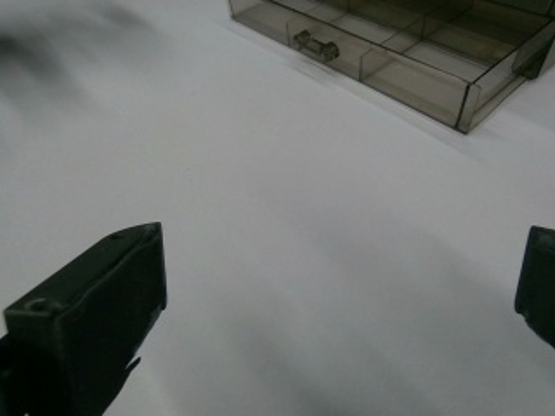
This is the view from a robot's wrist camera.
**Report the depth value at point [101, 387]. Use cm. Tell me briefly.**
Looking through the camera, point [101, 387] is about 6.5 cm away.

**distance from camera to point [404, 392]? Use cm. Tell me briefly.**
Point [404, 392] has a depth from the camera of 12.8 cm.

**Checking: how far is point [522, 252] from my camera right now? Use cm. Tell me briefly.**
Point [522, 252] is at a depth of 15.5 cm.

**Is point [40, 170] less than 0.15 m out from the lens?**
No.

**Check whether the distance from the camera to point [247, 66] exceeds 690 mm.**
No.

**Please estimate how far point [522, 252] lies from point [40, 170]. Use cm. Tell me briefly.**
The distance separating point [522, 252] and point [40, 170] is roughly 25.8 cm.

